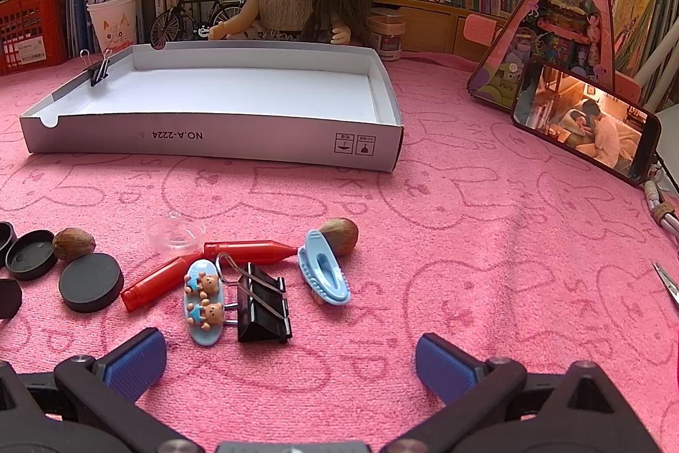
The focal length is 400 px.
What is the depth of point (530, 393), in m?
0.08
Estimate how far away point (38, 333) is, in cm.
15.5
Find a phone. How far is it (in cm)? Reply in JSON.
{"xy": [564, 109], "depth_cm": 32.2}
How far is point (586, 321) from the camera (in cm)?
17.0
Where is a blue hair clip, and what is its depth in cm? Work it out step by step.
Location: (320, 269)
Opposite edges: (305, 278), (337, 262)
Apparent span = √((337 − 305)² + (278 − 262)²) = 36 px
True span ≈ 1.7 cm
Depth = focal length × true span ÷ apparent span = 400 × 1.7 ÷ 36 = 18.9 cm
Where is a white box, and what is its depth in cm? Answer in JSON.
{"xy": [291, 102], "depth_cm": 35.4}
